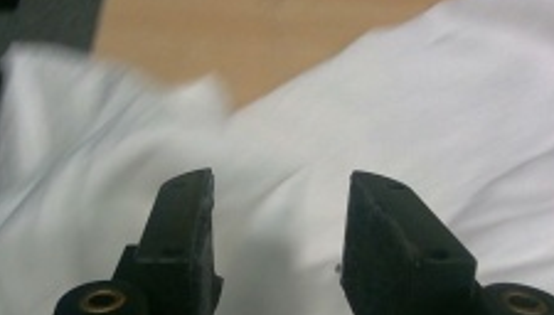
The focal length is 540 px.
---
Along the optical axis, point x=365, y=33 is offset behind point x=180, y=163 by 55 mm.
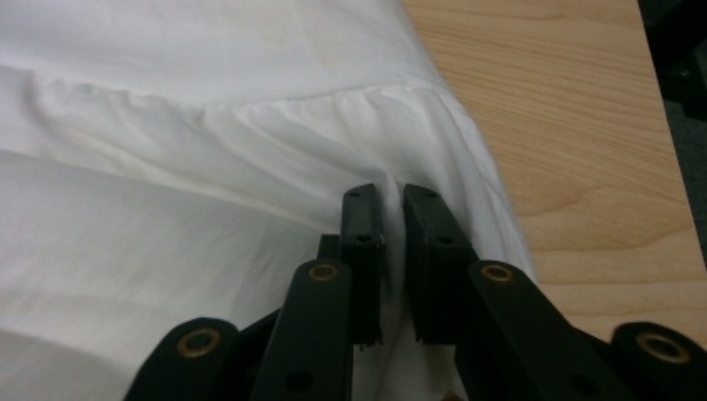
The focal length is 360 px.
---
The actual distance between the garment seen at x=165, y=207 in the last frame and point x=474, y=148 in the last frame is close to 98 mm.
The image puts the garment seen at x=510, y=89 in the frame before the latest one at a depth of 246 mm.
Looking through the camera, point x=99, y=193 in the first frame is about 196 mm away.
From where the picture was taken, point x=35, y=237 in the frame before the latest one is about 183 mm away.
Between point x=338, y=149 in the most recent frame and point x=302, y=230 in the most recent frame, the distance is 30 mm.
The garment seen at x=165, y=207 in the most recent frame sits 103 mm from the camera.
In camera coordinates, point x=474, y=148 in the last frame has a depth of 121 mm.
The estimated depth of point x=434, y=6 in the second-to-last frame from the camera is 278 mm.
